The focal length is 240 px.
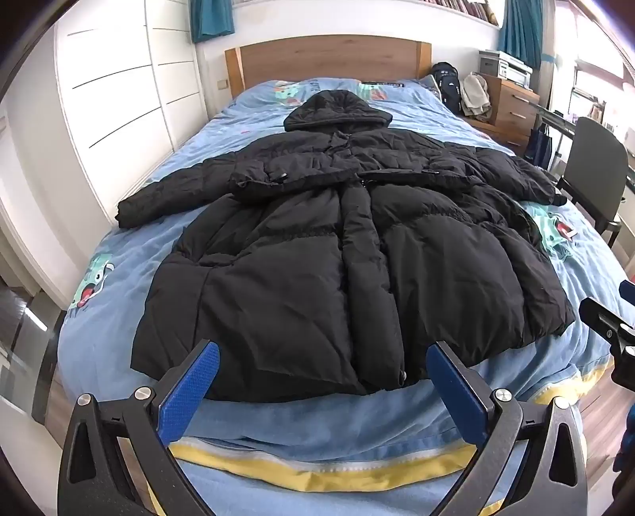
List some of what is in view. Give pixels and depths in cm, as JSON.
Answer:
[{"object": "bed", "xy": [317, 420], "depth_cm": 21.0}, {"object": "black coat", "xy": [337, 246], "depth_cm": 25.7}]

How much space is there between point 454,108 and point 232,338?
1.947 m

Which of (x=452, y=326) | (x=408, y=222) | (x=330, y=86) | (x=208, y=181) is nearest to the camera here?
(x=452, y=326)

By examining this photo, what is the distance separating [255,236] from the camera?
0.936 feet

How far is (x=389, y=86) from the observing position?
1.160 meters

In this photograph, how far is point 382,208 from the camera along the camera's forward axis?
0.289m

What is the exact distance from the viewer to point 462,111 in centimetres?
131.9

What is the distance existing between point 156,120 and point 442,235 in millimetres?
1475

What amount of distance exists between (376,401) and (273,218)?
0.235 metres

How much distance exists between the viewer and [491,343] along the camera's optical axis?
17.6 cm

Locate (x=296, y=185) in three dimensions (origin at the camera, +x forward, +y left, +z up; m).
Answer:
(0.323, 0.035, 0.114)

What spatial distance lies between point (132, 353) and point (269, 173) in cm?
37.4

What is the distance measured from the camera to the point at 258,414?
8.08 inches

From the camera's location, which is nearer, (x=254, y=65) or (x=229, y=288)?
(x=229, y=288)

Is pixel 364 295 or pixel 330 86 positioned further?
pixel 330 86

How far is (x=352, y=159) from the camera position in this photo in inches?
16.76

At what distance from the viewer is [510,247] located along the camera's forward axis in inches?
8.76

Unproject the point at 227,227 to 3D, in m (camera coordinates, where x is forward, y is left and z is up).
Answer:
(0.313, 0.128, 0.056)
